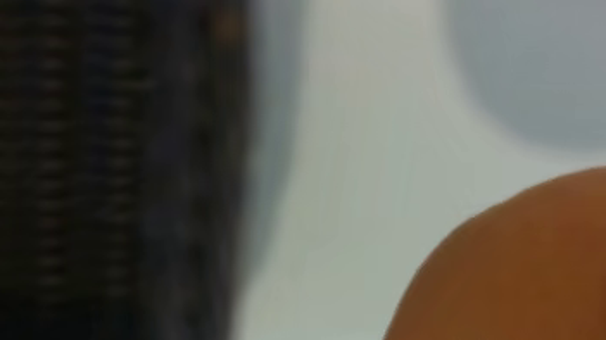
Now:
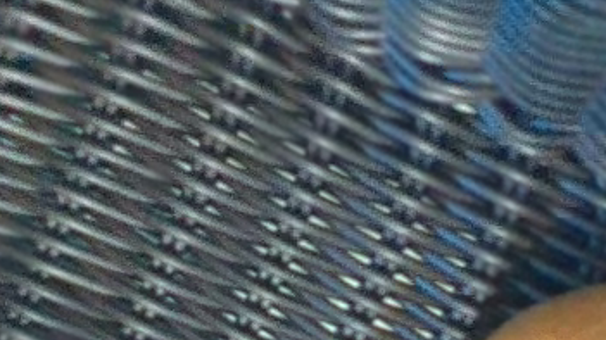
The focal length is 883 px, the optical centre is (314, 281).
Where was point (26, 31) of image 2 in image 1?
out of view
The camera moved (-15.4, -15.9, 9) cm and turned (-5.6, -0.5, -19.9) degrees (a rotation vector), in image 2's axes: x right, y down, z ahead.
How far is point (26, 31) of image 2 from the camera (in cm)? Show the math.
In image 1: out of view, so can't triangulate
Depth ~ 24.2 cm
